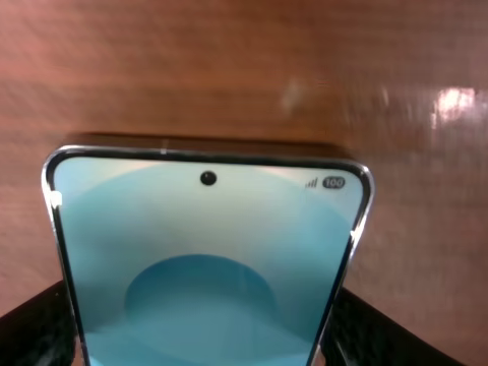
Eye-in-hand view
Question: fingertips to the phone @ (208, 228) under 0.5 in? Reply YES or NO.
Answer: NO

